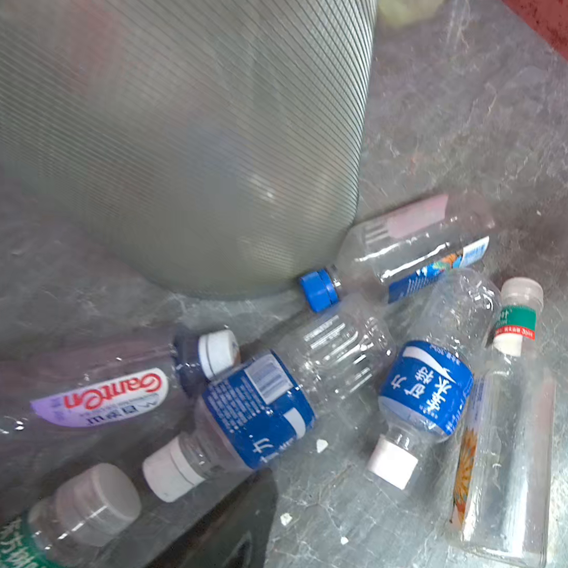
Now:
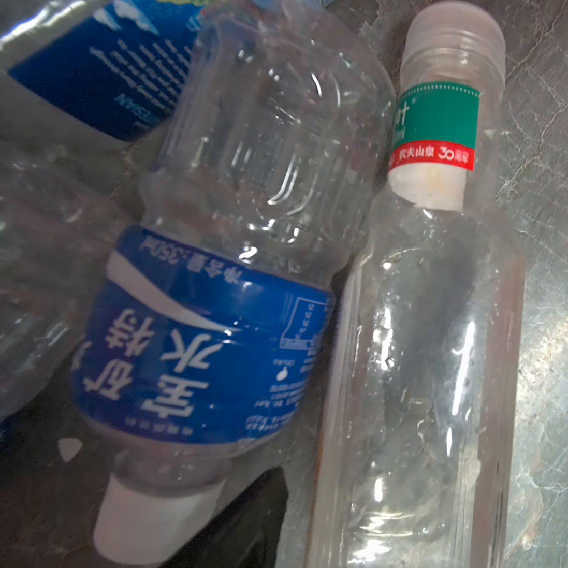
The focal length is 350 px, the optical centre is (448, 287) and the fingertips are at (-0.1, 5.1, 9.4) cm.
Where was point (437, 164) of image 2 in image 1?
[520, 335]
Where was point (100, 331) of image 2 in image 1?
[412, 373]
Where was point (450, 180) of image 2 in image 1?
[522, 342]
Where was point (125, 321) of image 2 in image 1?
[423, 371]
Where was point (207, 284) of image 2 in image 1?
[447, 361]
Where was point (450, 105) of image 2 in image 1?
[525, 313]
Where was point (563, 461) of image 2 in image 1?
out of view
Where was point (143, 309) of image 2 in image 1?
[429, 367]
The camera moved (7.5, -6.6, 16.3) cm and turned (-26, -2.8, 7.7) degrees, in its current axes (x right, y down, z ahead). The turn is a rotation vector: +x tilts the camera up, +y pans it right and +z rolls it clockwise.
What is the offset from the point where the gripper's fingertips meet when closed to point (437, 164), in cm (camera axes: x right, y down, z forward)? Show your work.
Same point in image 1: (520, 335)
Lens distortion: small
With the camera's turn undone = (520, 335) rotated by (26, 2.8, -7.7) degrees = (537, 160)
Disparity in x = 537 − 437 = 100 px
Pixels from centre = 537 − 448 = 89 px
Depth = (focal length × move right − pixels from centre × move ahead) ÷ disparity = (350 × 7.5 − 89 × 16.3) ÷ 100 = (2625 − 1450.7) ÷ 100 = 1174.3 ÷ 100 = 11.7 cm
Right of the camera ≈ -0.4 cm
Down from the camera ≈ -3.8 cm
Offset = (right, down, depth) − fingertips = (-0.4, -3.8, 11.7) − (-0.1, 5.1, 9.4) = (-0.3, -8.9, 2.3) cm
Would closing now pinch that exact spot? no
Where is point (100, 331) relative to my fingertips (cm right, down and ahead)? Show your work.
Same point in image 1: (412, 373)
Lens distortion: small
With the camera's turn undone = (412, 373) rotated by (26, 2.8, -7.7) degrees = (431, 215)
Disparity in x = 431 − 100 = 331 px
Pixels from centre = 431 − 448 = -17 px
Depth = (focal length × move right − pixels from centre × move ahead) ÷ disparity = (350 × 7.5 − (-17) × 16.3) ÷ 331 = (2625 − (-277.1)) ÷ 331 = 2902.1 ÷ 331 = 8.8 cm
Right of the camera = (x − centre x) × depth ÷ focal length = (100 − 448) × 8.8 ÷ 350 = -8.7 cm
Down from the camera = (y − centre y) × depth ÷ focal length = (331 − 287) × 8.8 ÷ 350 = 1.1 cm
Offset = (right, down, depth) − fingertips = (-8.7, 1.1, 8.8) − (-0.1, 5.1, 9.4) = (-8.6, -4.0, -0.6) cm
Would closing now pinch that exact spot? no
